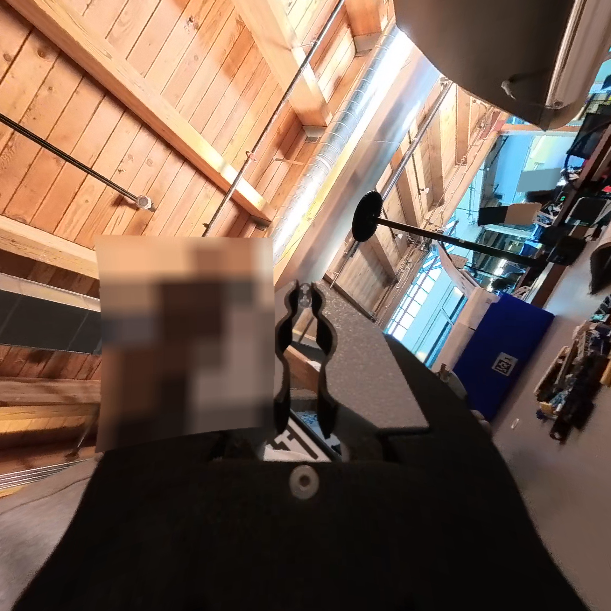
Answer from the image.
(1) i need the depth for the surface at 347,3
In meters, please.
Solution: roughly 2.793 m
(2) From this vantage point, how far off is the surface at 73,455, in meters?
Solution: roughly 2.473 m
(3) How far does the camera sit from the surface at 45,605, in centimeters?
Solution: roughly 3.9 cm
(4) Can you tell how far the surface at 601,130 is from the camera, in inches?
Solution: roughly 91.1 in
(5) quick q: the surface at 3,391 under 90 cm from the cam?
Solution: no
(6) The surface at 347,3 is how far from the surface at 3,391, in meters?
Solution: roughly 4.896 m
